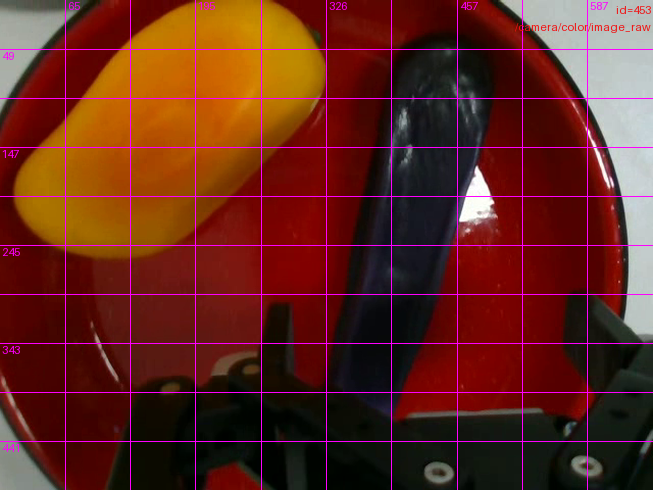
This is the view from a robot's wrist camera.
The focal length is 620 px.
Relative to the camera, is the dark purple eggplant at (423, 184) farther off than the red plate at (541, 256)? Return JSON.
{"value": false}

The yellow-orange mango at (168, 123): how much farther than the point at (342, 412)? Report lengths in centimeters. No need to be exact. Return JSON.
{"value_cm": 9}

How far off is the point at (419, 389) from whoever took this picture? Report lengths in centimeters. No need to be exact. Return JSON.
{"value_cm": 26}

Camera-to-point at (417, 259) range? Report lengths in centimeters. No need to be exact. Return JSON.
{"value_cm": 22}

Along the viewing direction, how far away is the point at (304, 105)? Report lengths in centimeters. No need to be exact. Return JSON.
{"value_cm": 21}

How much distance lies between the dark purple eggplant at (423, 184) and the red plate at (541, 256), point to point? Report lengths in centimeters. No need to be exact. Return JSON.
{"value_cm": 7}

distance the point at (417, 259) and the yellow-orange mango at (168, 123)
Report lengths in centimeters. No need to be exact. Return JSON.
{"value_cm": 10}

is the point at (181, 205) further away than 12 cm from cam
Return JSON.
{"value": true}

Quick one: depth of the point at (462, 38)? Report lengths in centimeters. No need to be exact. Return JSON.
{"value_cm": 22}

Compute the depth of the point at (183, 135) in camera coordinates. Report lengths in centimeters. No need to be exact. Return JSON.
{"value_cm": 20}

